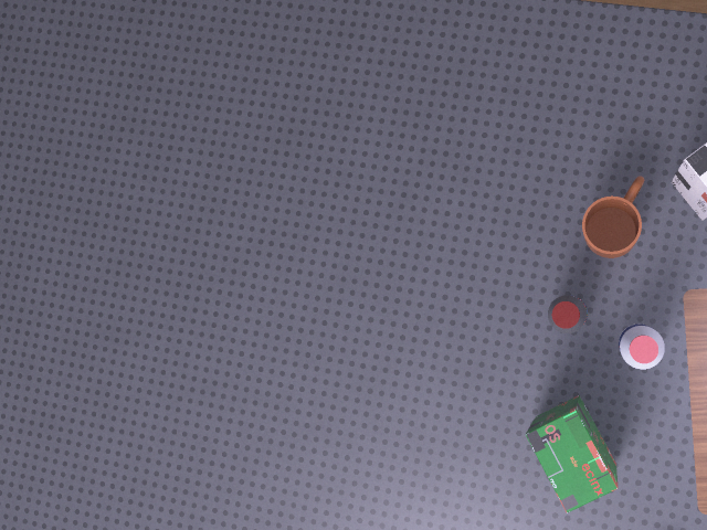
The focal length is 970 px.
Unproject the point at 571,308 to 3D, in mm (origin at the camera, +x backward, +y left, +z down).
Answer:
(-1049, -239, 48)

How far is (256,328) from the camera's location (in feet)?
4.212

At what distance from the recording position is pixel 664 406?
3.773 feet

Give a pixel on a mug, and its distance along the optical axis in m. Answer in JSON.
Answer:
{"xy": [613, 223], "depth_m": 1.169}

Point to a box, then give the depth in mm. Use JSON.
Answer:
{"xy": [572, 454], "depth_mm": 1019}

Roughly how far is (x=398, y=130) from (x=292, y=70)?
0.167 m

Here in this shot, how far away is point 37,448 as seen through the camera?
1358 mm

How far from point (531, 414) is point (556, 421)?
16.6cm

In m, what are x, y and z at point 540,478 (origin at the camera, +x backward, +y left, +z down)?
(-1.184, -0.231, 0.264)

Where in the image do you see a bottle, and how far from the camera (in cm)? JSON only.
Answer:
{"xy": [641, 346], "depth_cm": 101.6}

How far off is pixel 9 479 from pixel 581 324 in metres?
0.824

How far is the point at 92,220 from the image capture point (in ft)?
4.428

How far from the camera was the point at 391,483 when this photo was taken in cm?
123.1

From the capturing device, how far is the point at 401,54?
4.093 feet

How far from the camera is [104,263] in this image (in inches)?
52.86

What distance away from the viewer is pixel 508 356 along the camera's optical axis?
119.9 centimetres
